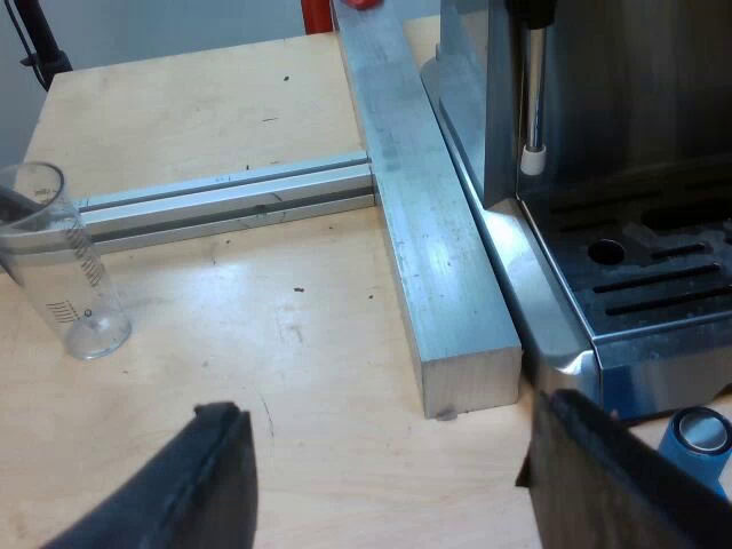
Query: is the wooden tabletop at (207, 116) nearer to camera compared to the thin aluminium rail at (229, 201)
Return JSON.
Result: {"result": false}
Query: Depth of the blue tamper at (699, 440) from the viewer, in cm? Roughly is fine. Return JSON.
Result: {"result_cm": 28}
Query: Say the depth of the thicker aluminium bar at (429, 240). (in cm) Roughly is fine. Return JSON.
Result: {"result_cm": 40}
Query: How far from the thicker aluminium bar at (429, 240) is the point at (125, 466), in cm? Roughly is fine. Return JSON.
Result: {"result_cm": 21}
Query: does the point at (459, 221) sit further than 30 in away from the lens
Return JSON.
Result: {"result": false}
